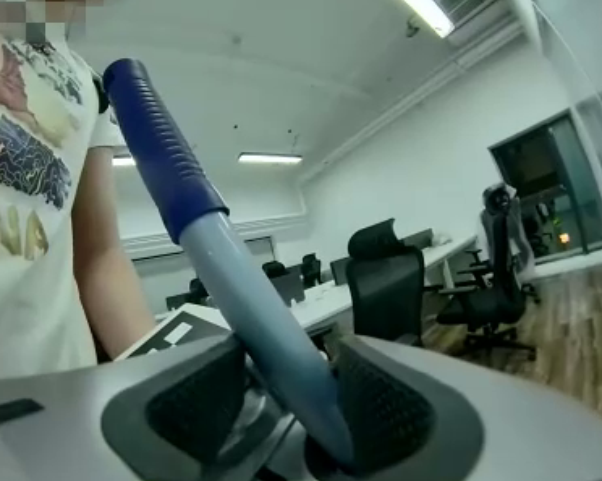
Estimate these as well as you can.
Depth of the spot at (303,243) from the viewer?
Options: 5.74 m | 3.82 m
5.74 m
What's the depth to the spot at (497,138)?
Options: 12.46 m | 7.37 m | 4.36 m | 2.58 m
2.58 m
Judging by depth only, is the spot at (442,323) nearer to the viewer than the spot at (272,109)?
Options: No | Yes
Yes
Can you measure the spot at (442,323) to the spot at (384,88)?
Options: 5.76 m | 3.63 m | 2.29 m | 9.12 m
3.63 m
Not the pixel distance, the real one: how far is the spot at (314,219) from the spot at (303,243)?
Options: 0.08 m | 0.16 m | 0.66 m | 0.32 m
0.66 m
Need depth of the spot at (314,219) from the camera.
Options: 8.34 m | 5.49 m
5.49 m
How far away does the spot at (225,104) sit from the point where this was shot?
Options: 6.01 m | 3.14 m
3.14 m
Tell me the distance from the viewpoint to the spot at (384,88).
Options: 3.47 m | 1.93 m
3.47 m
